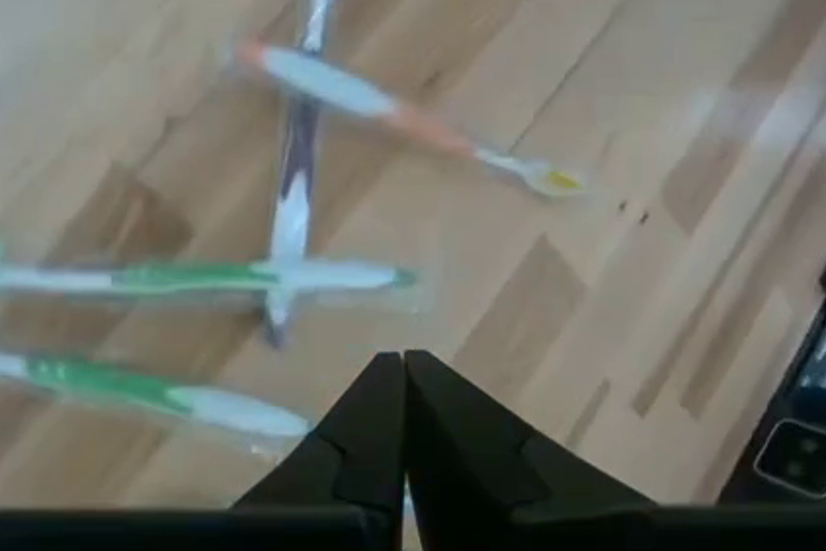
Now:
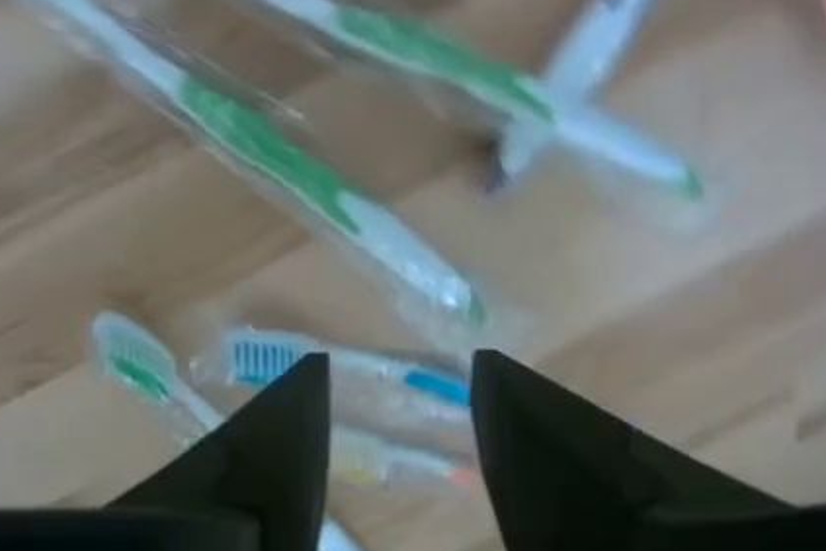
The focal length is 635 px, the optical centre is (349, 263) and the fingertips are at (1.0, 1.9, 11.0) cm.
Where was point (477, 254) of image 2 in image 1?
[292, 388]
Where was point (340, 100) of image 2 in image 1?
[142, 328]
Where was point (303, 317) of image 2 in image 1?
[197, 491]
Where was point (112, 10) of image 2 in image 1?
out of view
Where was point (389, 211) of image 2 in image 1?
[211, 387]
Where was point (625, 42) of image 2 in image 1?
[309, 214]
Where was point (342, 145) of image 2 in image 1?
[158, 356]
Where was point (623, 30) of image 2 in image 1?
[306, 208]
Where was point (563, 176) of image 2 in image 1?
[322, 310]
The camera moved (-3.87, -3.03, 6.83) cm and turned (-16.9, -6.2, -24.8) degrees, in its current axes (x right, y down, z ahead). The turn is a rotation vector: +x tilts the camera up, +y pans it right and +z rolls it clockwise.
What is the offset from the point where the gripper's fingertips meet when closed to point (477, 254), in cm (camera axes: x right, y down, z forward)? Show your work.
In image 1: (292, 388)
Lens distortion: small
With the camera's turn undone = (292, 388) rotated by (16.9, 6.2, 24.8) degrees = (353, 184)
Parallax in x = 353 - 477 = -124 px
Pixels from centre = 353 - 349 = 4 px
Depth = (focal length × move right - pixels from centre × move ahead) / parallax = (635 × (-3.87) - 4 × 6.83) / (-124) = (-2457.45 - 27.32) / (-124) = -2484.77 / (-124) = 20.0 cm
Right of the camera = (x - centre x) × depth / focal length = (477 - 349) × 20.0 / 635 = 4.0 cm
Down from the camera = (y - centre y) × depth / focal length = (254 - 263) × 20.0 / 635 = -0.3 cm
Offset = (right, down, depth) - fingertips = (4.0, -0.3, 20.0) - (1.0, 1.9, 11.0) = (3.0, -2.2, 9.0) cm
Between the fingers? no
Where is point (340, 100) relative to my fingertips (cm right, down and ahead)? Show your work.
In image 1: (142, 328)
Lens distortion: small
With the camera's turn undone = (142, 328) rotated by (16.9, 6.2, 24.8) degrees = (241, 66)
Parallax in x = 241 - 340 = -99 px
Pixels from centre = 241 - 349 = -108 px
Depth = (focal length × move right - pixels from centre × move ahead) / parallax = (635 × (-3.87) - (-108) × 6.83) / (-99) = (-2457.45 - (-737.64)) / (-99) = -1719.81 / (-99) = 17.4 cm
Right of the camera = (x - centre x) × depth / focal length = (340 - 349) × 17.4 / 635 = -0.2 cm
Down from the camera = (y - centre y) × depth / focal length = (100 - 263) × 17.4 / 635 = -4.5 cm
Offset = (right, down, depth) - fingertips = (-0.2, -4.5, 17.4) - (1.0, 1.9, 11.0) = (-1.2, -6.4, 6.4) cm
Between the fingers? no
